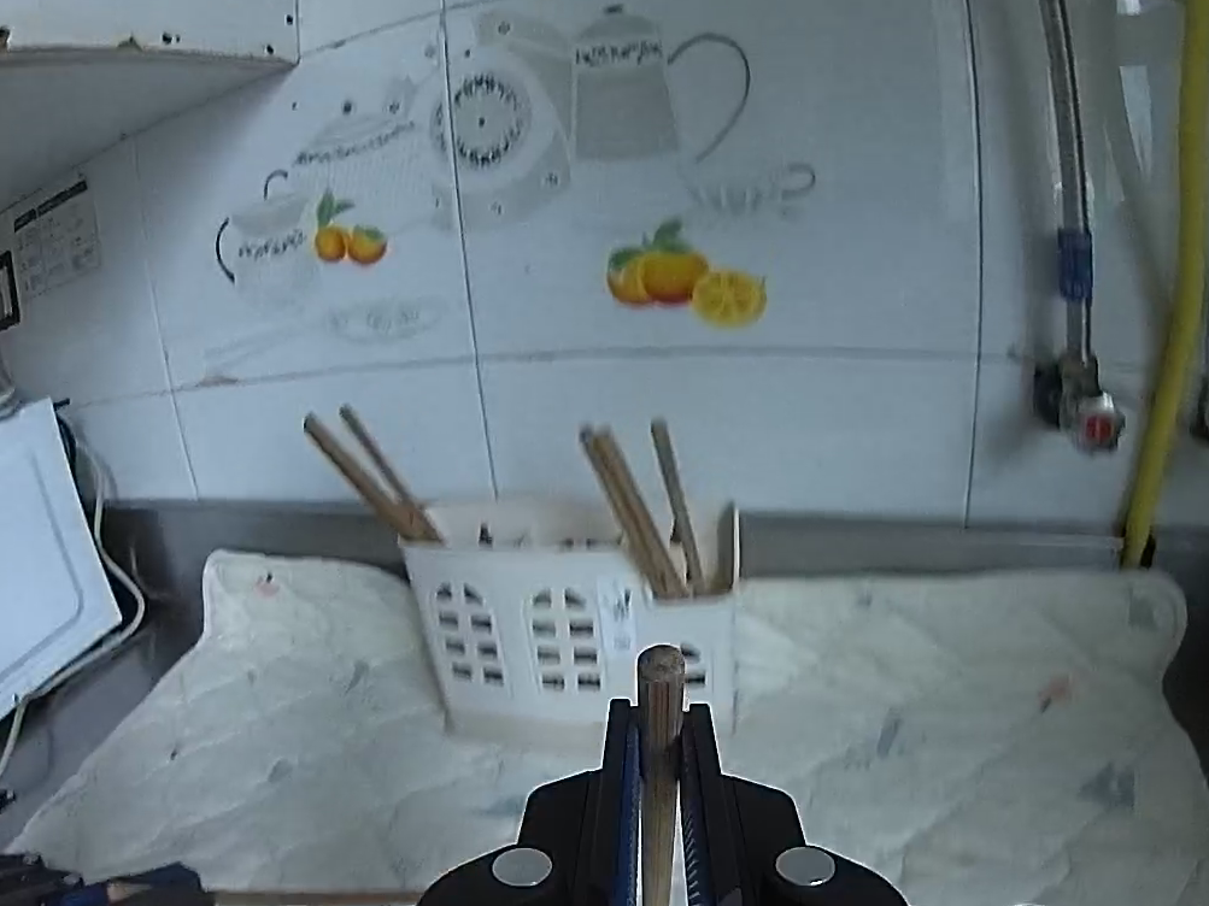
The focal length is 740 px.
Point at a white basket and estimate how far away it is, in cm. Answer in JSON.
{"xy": [540, 619], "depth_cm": 41.9}
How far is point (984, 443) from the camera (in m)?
0.44
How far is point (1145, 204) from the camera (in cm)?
34.1
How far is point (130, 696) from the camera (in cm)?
54.0
